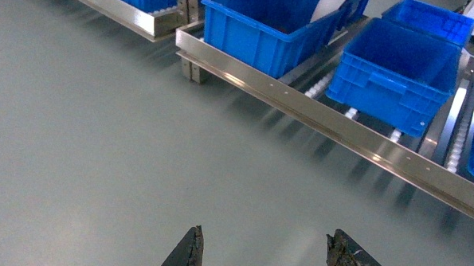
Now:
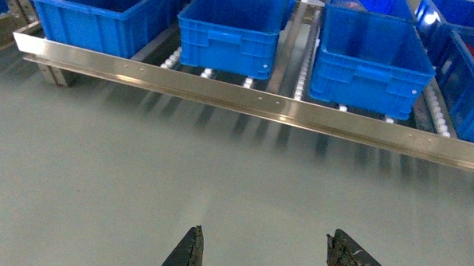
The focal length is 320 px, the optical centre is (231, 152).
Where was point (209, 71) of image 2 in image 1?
[354, 111]
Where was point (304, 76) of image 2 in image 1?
[460, 144]
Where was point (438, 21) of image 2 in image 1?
out of view
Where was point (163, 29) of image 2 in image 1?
[311, 54]
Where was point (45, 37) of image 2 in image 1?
[202, 39]
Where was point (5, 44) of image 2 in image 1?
[163, 36]
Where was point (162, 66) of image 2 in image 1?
[306, 94]
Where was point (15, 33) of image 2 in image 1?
[178, 30]
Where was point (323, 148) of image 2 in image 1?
[451, 224]
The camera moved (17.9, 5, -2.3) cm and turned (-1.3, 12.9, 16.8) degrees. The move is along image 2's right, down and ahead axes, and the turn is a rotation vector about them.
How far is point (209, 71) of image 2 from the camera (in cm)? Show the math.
Match in image 1: (354, 111)
Lens distortion: small
Without the rotation = (354, 111) rotated by (1.3, -12.9, -16.8) degrees = (261, 84)
Shift in x = 261 − 209 = 52 px
Pixels from centre = 261 − 231 = 30 px
Depth = (focal length × move right − pixels from centre × move ahead) ÷ shift = (320 × 17.9 − 30 × (-2.3)) ÷ 52 = (5728 − (-69)) ÷ 52 = 5797 ÷ 52 = 111.5 cm
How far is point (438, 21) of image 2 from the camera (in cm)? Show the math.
Match in image 1: out of view, so can't triangulate
Estimated depth ≈ 126.6 cm
